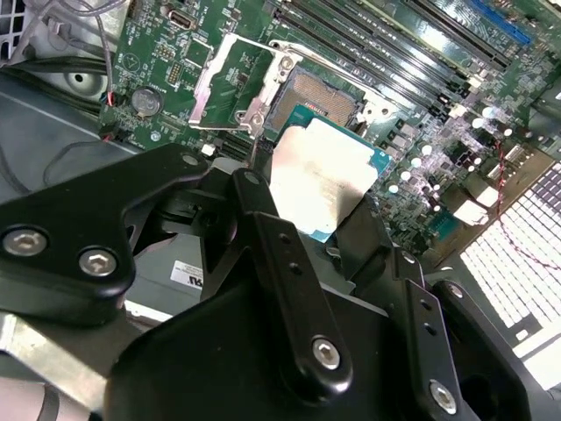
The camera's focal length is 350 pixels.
Measured from the camera, the farther of pixel (65, 249) and the cpu cover at (207, 83) is the cpu cover at (207, 83).
The Euclidean distance from pixel (280, 181) to pixel (461, 210) measures 20 centimeters.
Measured from the camera, pixel (194, 190) is 10 centimeters away.
Looking through the camera, pixel (461, 210) is about 28 centimeters away.
Along the camera's viewing axis, pixel (299, 169) is 14 centimeters out.
Straight-line distance, the cpu cover at (207, 83) to pixel (299, 169): 9 centimeters.
From the lens, pixel (528, 120) is about 26 centimeters away.
Seen from the camera, pixel (280, 181) lies at a depth of 15 centimeters.
